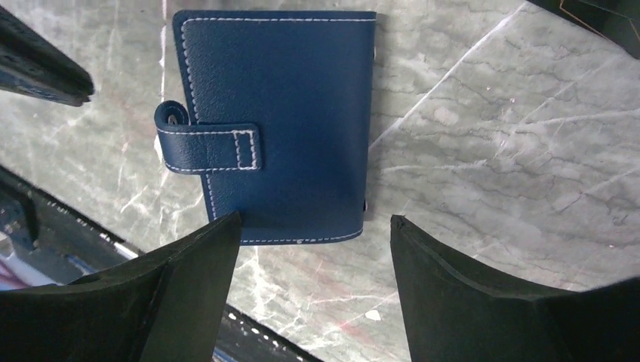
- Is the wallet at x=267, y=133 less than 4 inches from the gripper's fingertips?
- Yes
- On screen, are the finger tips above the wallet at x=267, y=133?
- No
